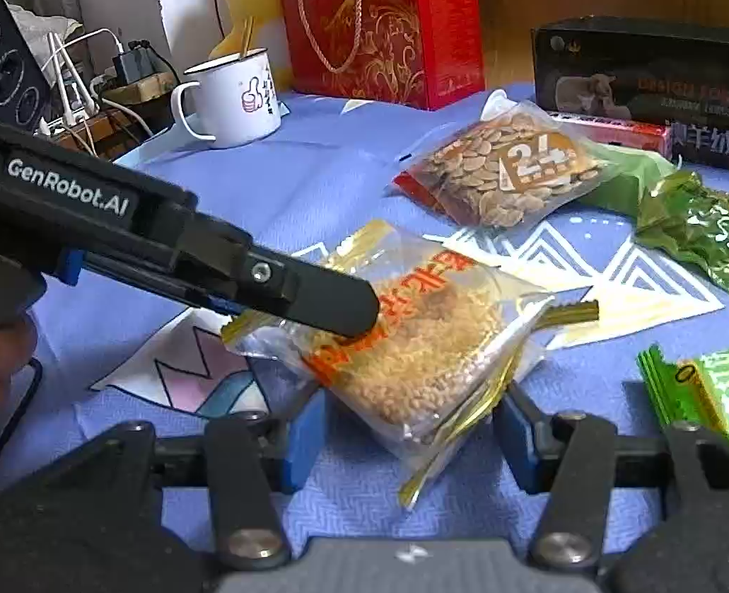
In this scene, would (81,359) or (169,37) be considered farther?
(169,37)

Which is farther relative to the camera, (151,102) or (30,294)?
(151,102)

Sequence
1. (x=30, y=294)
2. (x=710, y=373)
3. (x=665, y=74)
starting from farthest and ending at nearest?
(x=665, y=74) → (x=30, y=294) → (x=710, y=373)

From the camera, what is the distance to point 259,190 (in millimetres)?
370

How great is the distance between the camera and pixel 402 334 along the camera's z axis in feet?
0.468

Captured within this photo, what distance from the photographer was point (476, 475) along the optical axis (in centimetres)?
14.6

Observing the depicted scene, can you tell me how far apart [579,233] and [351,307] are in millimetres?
149

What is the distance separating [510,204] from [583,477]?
0.197 m

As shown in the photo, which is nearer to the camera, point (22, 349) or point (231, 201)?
point (22, 349)

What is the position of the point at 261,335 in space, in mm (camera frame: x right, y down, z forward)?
(-34, 13, 174)

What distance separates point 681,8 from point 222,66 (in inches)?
16.97

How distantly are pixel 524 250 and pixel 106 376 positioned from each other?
20.6cm

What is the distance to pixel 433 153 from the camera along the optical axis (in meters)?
0.303

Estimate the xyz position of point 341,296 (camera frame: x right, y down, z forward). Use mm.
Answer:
(-6, 0, 139)

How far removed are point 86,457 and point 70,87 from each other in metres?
0.896

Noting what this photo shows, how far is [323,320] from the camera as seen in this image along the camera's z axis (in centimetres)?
13.9

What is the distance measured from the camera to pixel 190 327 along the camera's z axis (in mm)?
239

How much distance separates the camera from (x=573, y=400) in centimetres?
16.0

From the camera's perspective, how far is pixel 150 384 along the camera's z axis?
213 mm

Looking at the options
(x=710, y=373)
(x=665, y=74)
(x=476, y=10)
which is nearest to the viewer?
(x=710, y=373)

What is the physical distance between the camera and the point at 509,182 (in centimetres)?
25.8

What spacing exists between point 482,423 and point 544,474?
0.065 m

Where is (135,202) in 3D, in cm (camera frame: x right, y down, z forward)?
(-5.2, -2.1, 11.1)
